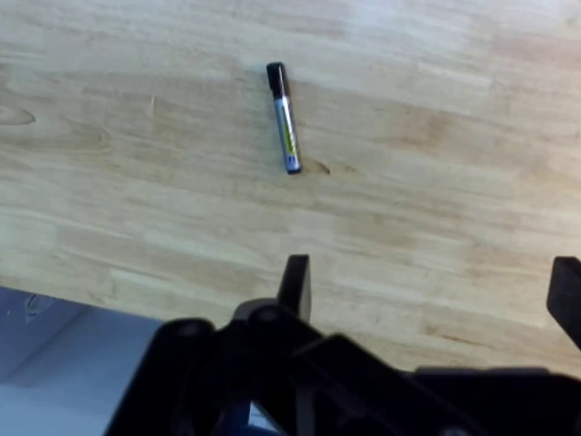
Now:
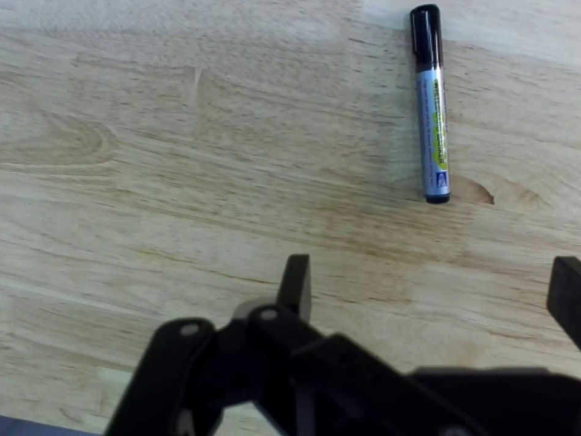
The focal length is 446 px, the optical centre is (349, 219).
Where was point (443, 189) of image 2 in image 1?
[295, 166]
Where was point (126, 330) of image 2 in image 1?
[124, 246]
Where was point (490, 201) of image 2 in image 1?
[327, 172]
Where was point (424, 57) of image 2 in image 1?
[277, 91]
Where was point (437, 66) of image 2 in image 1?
[284, 97]
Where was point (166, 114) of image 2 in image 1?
[137, 121]
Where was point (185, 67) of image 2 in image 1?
[145, 94]
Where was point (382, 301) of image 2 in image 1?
[271, 231]
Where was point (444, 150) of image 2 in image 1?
[293, 144]
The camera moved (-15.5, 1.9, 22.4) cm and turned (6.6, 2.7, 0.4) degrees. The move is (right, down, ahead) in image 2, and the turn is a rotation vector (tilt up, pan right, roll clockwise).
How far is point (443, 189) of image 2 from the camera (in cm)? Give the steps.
Match in image 1: (295, 166)
Lens distortion: small
With the camera's turn undone = (295, 166) rotated by (-6.6, -2.7, -0.4) degrees = (274, 218)
Disparity in x = 274 − 443 = -169 px
Pixels from centre = 274 − 349 = -75 px
Depth = (focal length × move right − pixels from centre × move ahead) ÷ disparity = (446 × (-15.5) − (-75) × 22.4) ÷ (-169) = (-6913 − (-1680)) ÷ (-169) = -5233 ÷ (-169) = 31.0 cm
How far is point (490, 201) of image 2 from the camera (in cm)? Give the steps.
Match in image 1: (327, 172)
Lens distortion: small
With the camera's turn undone = (327, 172) rotated by (-6.6, -2.7, -0.4) degrees = (306, 224)
Disparity in x = 306 − 490 = -184 px
Pixels from centre = 306 − 349 = -43 px
Depth = (focal length × move right − pixels from centre × move ahead) ÷ disparity = (446 × (-15.5) − (-43) × 22.4) ÷ (-184) = (-6913 − (-963.2)) ÷ (-184) = -5949.8 ÷ (-184) = 32.3 cm
